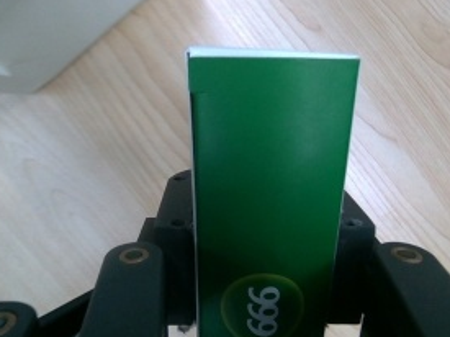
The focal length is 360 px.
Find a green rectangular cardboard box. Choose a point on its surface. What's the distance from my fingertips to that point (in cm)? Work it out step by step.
Where the fingertips would meet: pixel (248, 200), depth ≈ 11.2 cm
Green rectangular cardboard box: pixel (272, 98), depth ≈ 6.4 cm
Ahead = object depth - fingertip depth = 6.4 - 11.2 = -4.8 cm
Right of the fingertips ≈ 0.1 cm
Down from the fingertips ≈ -2.1 cm
Total distance = sqrt(ahead^2 + right^2 + down^2) = sqrt((-4.8)^2 + 0.1^2 + (-2.1)^2) = 5.2 cm
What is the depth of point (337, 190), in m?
0.07
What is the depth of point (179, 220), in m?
0.09
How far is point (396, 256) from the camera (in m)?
0.08
